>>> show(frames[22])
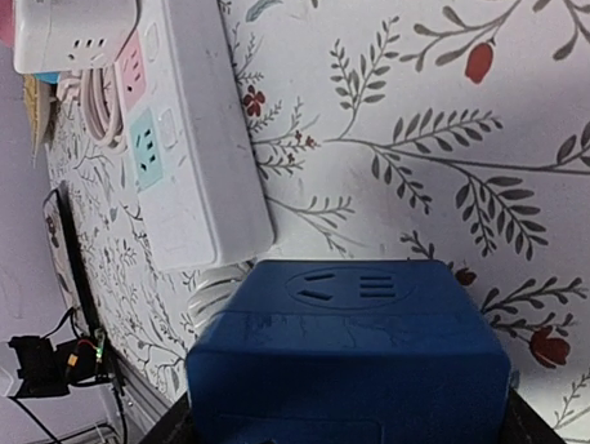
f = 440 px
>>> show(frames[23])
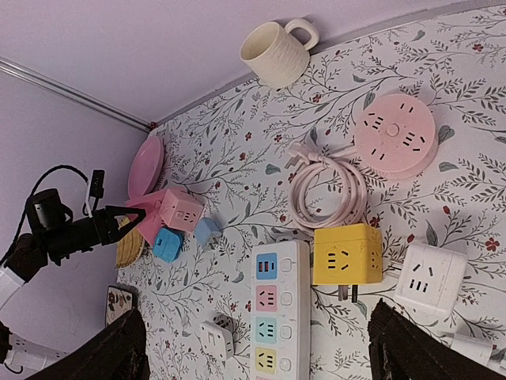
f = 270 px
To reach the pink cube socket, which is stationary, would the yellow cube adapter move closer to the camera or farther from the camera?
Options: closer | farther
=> farther
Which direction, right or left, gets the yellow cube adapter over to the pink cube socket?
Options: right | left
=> left
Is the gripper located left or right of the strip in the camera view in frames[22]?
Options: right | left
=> right
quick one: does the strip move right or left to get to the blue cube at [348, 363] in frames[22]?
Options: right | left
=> right
